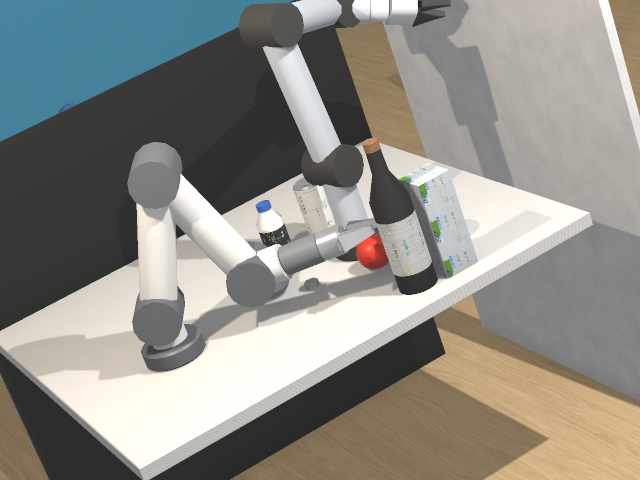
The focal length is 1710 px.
Grasp planning: width of the box near column 440, row 219? Give it in m. Format: JSON
=> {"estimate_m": 0.08}
Straight-line distance, the bottle near column 398, row 226 to the can near column 313, row 206? Give it in m. Format: JSON
=> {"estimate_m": 0.42}
0.12 m of clearance, enough for the bottle near column 398, row 226? Format: JSON
=> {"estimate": true}
Give the true size of the bottle near column 398, row 226 along its longest axis. Give it in m. Format: JSON
=> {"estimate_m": 0.31}
Report the longest visible dimension of the box near column 440, row 219. Give it in m. Format: JSON
=> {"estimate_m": 0.21}
What's the depth of the bottle near column 398, row 226 in this frame? Give it in m. Format: JSON
=> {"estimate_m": 3.11}
